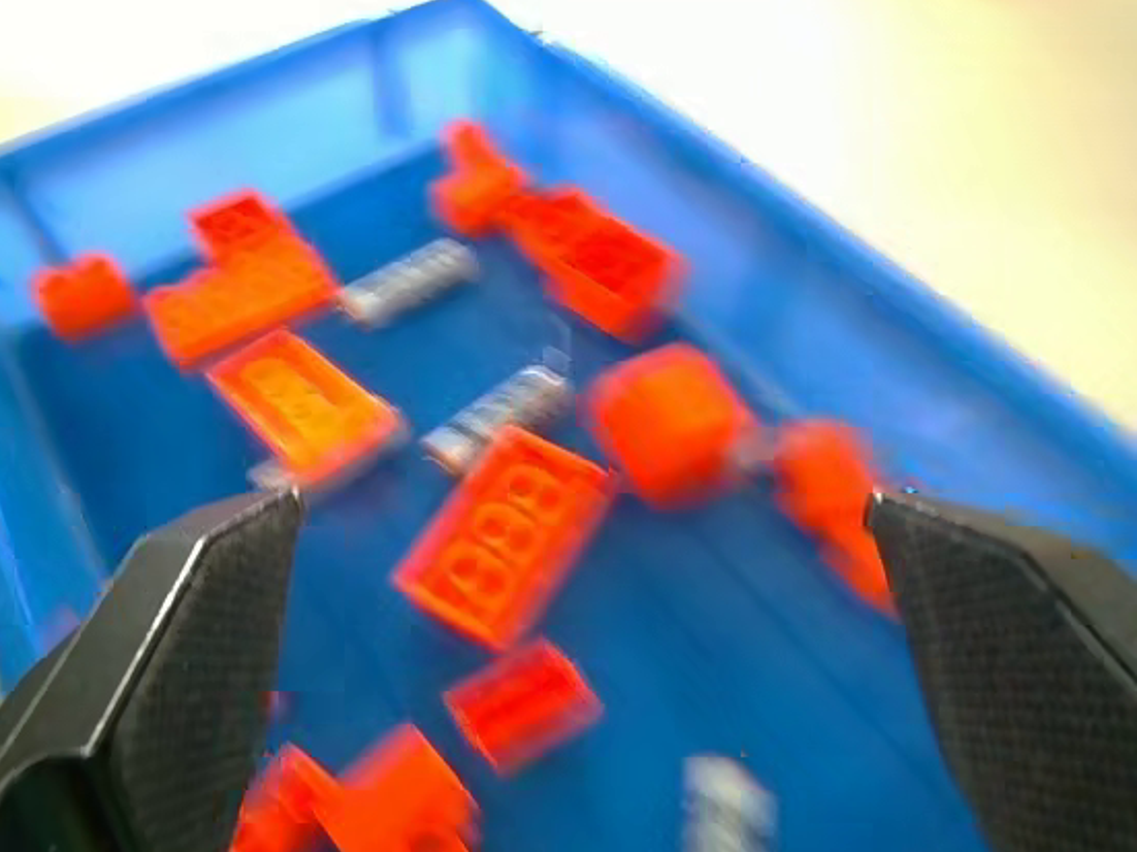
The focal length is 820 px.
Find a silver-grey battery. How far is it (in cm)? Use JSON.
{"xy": [438, 265], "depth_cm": 27.2}
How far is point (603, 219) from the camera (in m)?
0.254
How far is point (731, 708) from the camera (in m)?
0.187
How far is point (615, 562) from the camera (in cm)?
20.7
